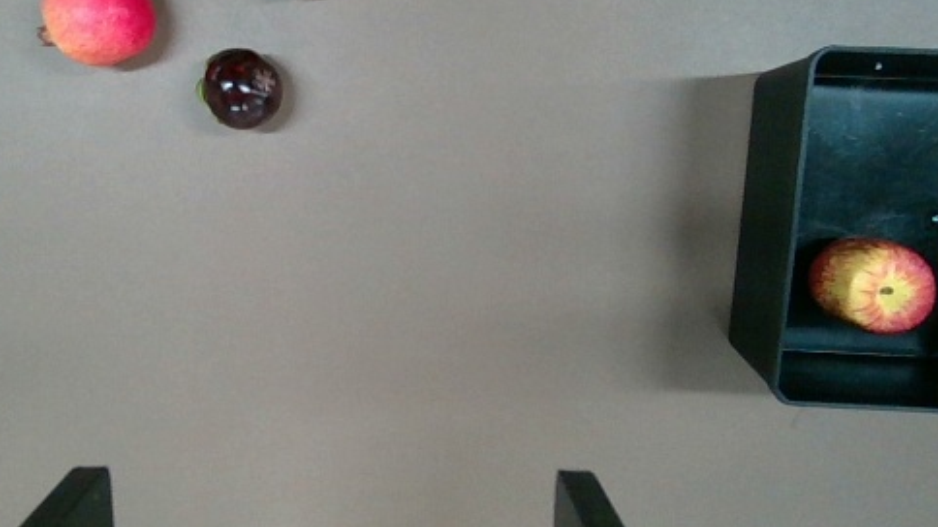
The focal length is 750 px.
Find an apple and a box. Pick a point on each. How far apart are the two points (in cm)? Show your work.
Apple: pixel (871, 283), depth ≈ 52.9 cm
Box: pixel (859, 148), depth ≈ 57.9 cm
Offset in the image plane ≈ 10.4 cm
Depth offset = 57.9 − 52.9 = 5.0 cm
Distance = √(offset in the image plane² + depth offset²) = √(10.4² + 5.0²) = 11.5 cm
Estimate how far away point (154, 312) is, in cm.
63.4
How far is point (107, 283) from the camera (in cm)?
63.3
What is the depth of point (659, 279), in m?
0.605
